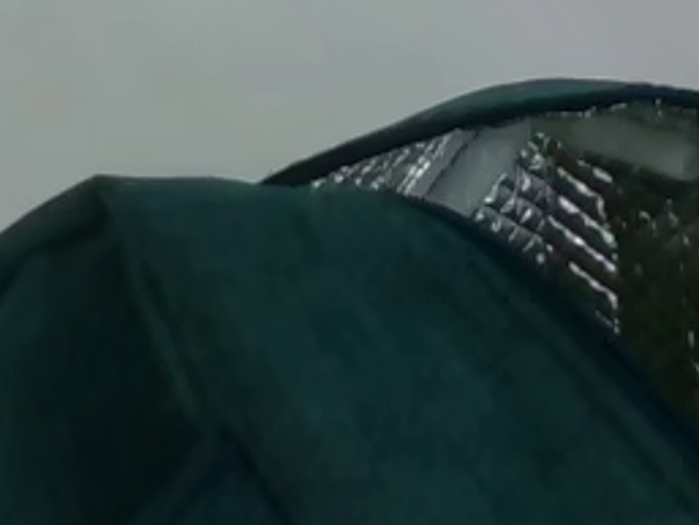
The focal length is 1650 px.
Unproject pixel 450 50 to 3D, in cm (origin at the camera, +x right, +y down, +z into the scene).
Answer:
(3.4, -7.3, 57.4)

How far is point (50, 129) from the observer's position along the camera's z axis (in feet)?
1.407

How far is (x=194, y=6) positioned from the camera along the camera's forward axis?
49.7 centimetres

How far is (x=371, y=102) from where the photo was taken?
20.82 inches

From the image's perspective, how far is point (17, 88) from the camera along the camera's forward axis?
429 mm

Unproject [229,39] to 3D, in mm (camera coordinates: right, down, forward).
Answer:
(-36, -68, 499)

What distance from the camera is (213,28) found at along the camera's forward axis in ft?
1.631

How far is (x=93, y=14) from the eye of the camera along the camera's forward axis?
0.464 meters

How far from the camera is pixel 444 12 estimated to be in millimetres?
585

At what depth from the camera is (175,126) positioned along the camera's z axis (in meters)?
0.461

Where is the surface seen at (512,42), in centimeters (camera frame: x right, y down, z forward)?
(5.8, -7.9, 60.4)

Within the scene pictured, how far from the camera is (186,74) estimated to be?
47.7cm
